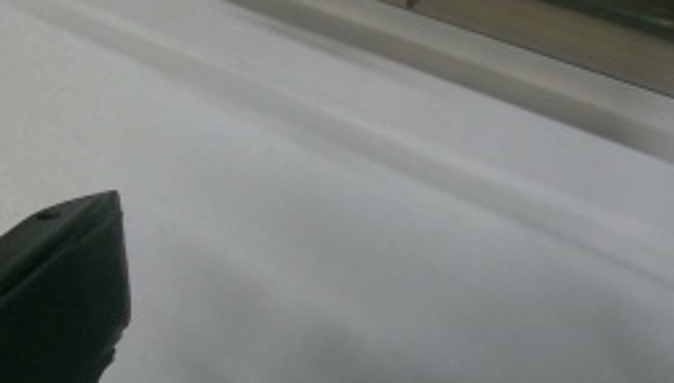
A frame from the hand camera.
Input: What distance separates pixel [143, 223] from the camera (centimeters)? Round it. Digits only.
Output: 16
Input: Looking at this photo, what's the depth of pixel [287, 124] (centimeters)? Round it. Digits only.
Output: 18
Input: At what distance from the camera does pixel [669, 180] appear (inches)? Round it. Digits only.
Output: 6
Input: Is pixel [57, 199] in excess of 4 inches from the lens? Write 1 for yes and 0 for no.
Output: 1
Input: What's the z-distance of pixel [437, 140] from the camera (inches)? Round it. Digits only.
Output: 7
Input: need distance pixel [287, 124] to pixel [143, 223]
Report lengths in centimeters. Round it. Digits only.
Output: 5
